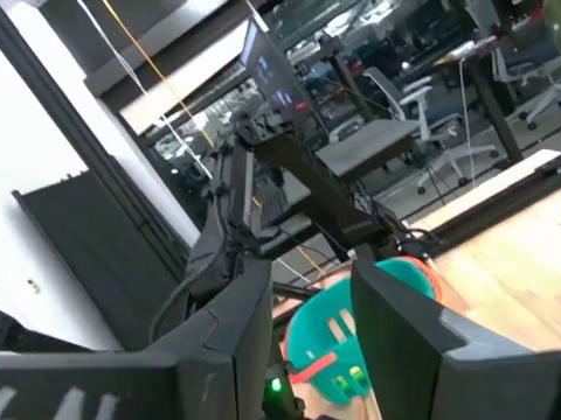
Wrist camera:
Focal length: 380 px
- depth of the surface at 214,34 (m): 3.51
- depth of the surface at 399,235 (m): 0.73
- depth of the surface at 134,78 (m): 3.55
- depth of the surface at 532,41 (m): 1.98
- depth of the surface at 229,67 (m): 3.57
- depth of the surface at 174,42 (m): 3.52
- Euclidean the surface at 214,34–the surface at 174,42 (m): 0.38
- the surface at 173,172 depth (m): 3.78
